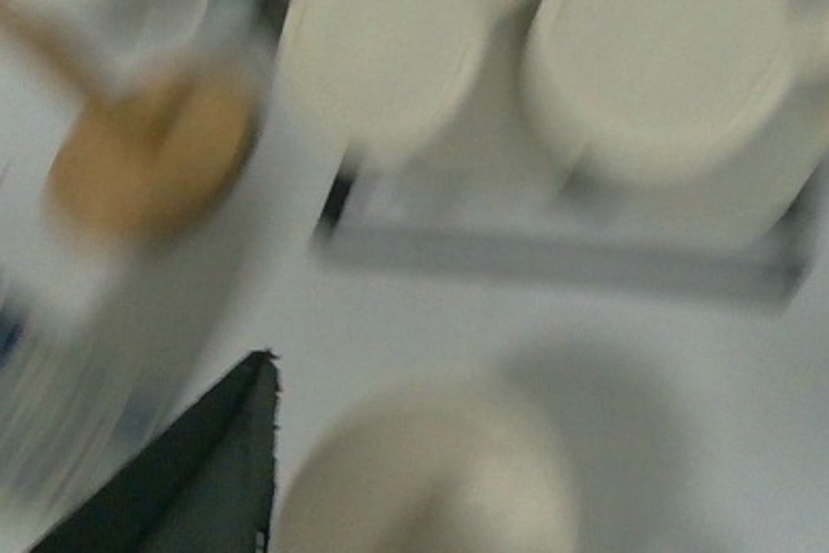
What is the distance between the camera and the cup near (428, 520) in inches?
10.7 inches
Tell me which way, left or right, the TCP should go for the cup near (428, 520).
left
Does the hand have to go higher or lower in its camera image to point at the cup near (428, 520)?
down
